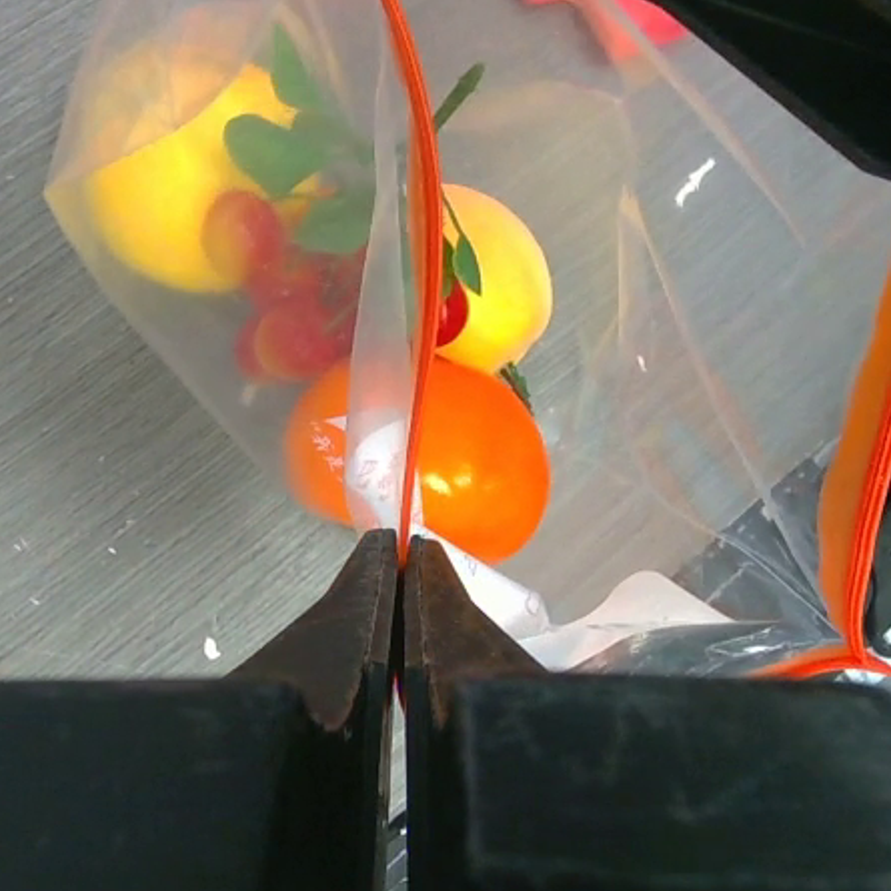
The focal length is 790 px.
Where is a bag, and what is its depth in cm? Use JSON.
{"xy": [523, 291], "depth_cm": 26.0}
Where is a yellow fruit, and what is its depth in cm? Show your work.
Location: (151, 197)
Opposite edges: (149, 277), (215, 67)
Size in pixels = sqrt((215 - 149)^2 + (277 - 67)^2) = 220 px
Actual size: about 8.5 cm
Distance from the camera = focal length * actual size / size in pixels = 790 * 8.5 / 220 = 30.5 cm
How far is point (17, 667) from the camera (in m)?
0.304
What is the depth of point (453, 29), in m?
0.337
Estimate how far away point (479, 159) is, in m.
0.344
